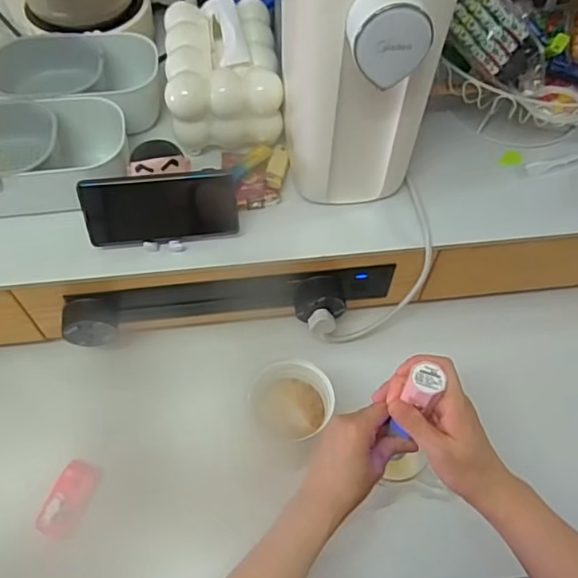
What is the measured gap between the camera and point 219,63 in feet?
2.13

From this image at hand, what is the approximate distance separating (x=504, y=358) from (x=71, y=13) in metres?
0.74

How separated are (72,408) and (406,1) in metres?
1.06

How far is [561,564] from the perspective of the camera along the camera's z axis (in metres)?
0.39

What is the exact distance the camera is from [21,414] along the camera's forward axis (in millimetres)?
1170

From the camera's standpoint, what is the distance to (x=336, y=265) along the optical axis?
2.271ft

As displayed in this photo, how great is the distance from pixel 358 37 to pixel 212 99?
0.23 meters

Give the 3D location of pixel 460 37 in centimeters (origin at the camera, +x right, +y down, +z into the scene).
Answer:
(18.4, -26.6, 60.0)

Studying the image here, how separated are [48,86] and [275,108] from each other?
0.916ft

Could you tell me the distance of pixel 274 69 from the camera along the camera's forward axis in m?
0.66

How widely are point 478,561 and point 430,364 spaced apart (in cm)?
29.4

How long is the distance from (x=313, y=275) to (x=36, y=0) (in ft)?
1.68

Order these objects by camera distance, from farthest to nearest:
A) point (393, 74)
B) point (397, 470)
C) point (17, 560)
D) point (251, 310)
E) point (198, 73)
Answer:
point (17, 560)
point (251, 310)
point (198, 73)
point (397, 470)
point (393, 74)

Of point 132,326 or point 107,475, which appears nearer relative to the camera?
point 132,326

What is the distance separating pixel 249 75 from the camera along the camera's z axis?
63.6cm

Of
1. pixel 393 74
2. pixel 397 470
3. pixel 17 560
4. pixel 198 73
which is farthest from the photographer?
pixel 17 560

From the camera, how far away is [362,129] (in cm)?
57.6

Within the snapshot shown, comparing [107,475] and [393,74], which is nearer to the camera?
[393,74]

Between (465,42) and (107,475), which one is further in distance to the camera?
(107,475)

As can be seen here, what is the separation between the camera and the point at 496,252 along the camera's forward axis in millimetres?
919

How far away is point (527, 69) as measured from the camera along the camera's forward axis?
60.9 centimetres

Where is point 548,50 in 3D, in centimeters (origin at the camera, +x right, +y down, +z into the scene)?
(28.5, -25.9, 61.5)

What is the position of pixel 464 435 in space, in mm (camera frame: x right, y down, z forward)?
(138, 117, 422)
